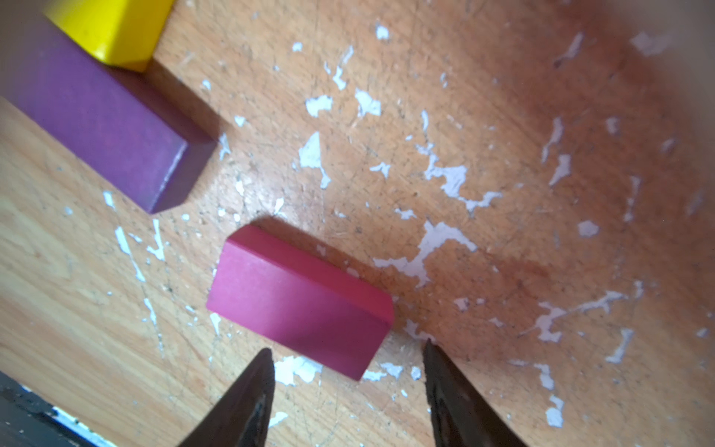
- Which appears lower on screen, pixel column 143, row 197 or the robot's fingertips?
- the robot's fingertips
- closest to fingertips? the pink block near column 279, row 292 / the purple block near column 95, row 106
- the pink block
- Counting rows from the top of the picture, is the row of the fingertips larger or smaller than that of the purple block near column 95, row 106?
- larger
